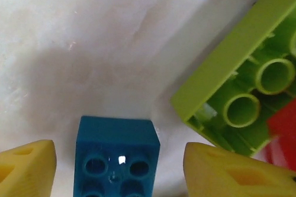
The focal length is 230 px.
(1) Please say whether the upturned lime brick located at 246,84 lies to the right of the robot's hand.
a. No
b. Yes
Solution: b.
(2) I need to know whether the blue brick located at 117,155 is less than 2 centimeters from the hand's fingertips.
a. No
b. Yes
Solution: b.
